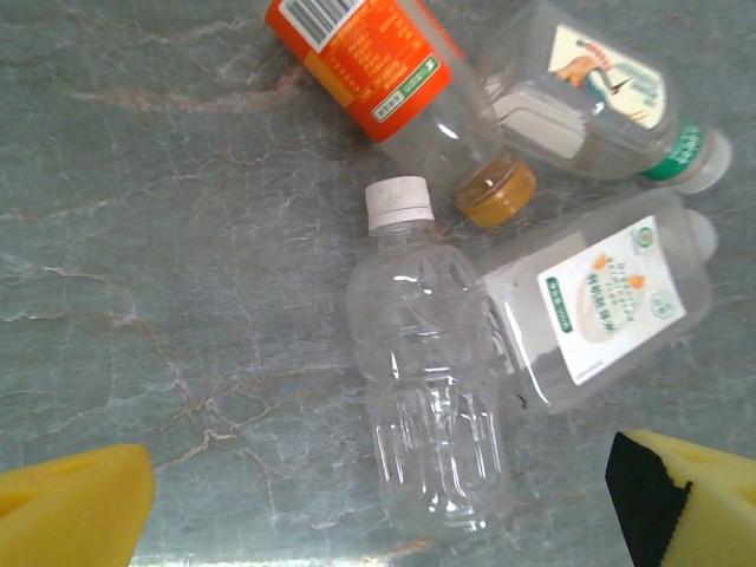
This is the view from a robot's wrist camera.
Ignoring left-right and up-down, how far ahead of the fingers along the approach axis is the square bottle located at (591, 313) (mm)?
137 mm

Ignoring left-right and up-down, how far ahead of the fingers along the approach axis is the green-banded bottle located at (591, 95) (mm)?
182 mm

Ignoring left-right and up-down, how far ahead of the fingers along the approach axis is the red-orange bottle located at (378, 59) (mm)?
150 mm

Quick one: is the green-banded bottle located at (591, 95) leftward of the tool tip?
No

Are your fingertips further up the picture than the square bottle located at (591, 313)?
No

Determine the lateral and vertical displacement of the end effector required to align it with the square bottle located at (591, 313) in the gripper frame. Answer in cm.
Right 10.8 cm, down 4.3 cm

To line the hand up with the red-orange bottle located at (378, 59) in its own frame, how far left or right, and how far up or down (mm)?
Left 1 mm, up 72 mm

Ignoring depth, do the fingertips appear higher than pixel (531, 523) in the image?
Yes

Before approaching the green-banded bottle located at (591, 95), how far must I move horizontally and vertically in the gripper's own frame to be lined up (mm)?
Right 106 mm, up 57 mm

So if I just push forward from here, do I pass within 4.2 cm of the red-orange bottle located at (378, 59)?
No

